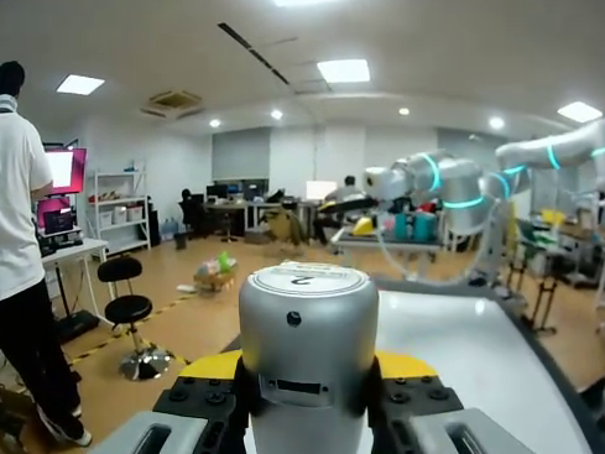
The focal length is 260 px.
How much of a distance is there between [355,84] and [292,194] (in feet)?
8.507

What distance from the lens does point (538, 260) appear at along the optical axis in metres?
2.737

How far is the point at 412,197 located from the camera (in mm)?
604

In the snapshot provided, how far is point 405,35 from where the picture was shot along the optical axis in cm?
190.7

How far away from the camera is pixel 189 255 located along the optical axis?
4.005 m

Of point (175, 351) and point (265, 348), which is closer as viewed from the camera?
point (265, 348)

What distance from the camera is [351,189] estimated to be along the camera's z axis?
4.163 metres

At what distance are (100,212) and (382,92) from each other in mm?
4932

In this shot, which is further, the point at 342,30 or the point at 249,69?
the point at 249,69

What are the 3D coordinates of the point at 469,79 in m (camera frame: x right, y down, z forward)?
(2.112, -1.946, 2.482)

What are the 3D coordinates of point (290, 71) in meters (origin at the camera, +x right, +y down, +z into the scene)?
(-0.178, -2.033, 2.984)

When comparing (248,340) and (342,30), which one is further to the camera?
(342,30)

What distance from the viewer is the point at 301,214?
4.916 meters

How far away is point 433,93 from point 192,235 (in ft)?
17.537

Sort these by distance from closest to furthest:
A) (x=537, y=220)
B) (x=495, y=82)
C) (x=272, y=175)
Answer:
(x=495, y=82)
(x=537, y=220)
(x=272, y=175)

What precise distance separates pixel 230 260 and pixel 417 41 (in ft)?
10.217

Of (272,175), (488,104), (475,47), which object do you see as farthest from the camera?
(272,175)

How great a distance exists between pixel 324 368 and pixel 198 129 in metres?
6.012

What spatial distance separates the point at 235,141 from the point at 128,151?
93.68 inches

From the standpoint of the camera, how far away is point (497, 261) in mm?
1834

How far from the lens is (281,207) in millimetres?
4777

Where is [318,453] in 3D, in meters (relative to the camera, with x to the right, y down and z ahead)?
(0.005, 0.082, 0.069)

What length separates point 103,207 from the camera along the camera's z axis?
3550mm
